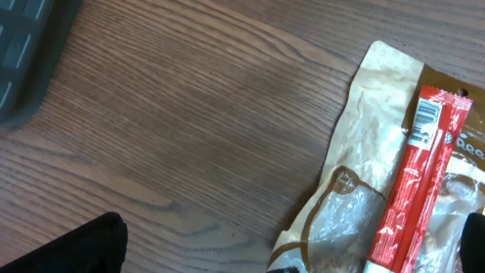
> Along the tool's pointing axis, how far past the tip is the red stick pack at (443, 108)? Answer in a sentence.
Moving straight along its axis, the tool tip reaches the level of the red stick pack at (443, 108) after 4.9 inches.
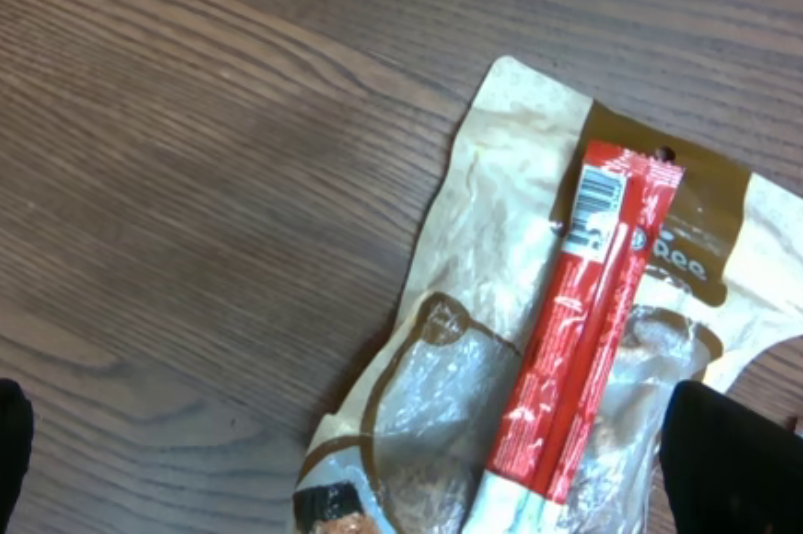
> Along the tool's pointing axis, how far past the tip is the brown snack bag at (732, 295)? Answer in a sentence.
Moving straight along its axis, the tool tip reaches the level of the brown snack bag at (732, 295) after 4.6 inches.
